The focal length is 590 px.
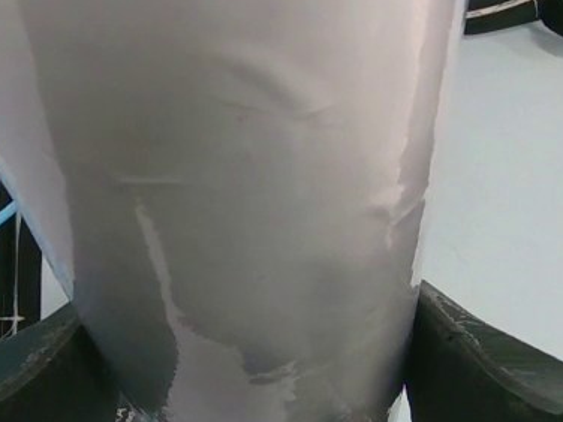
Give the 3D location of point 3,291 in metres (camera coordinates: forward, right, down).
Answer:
(0.428, -0.206, 0.059)

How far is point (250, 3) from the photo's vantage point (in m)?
0.064

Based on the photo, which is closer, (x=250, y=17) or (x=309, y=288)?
(x=250, y=17)

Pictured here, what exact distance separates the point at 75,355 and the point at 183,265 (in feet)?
0.099

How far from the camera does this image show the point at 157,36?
0.065 m

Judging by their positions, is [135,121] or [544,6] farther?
[544,6]

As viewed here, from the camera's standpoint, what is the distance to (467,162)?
337mm

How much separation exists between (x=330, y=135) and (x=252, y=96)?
0.012 m

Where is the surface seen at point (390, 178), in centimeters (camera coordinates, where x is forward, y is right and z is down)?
(8.6, 1.6, -0.5)

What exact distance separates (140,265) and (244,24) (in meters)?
0.040

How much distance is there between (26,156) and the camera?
3.11 inches

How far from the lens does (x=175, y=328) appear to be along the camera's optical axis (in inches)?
3.69

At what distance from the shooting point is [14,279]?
43.2 cm

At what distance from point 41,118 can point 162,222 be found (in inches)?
0.80

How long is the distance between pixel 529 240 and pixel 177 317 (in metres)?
0.282

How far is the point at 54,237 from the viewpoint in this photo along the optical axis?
3.56 inches

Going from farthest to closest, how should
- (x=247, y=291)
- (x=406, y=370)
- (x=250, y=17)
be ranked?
1. (x=406, y=370)
2. (x=247, y=291)
3. (x=250, y=17)

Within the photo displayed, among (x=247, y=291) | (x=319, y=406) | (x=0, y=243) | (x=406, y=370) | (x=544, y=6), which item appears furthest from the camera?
(x=0, y=243)

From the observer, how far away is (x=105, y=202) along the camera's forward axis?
3.14 inches

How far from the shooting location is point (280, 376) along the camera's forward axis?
0.100 meters

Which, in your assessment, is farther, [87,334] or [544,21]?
[544,21]

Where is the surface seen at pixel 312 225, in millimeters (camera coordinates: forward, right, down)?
(83, 4, 2)

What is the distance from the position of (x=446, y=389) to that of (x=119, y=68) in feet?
0.253
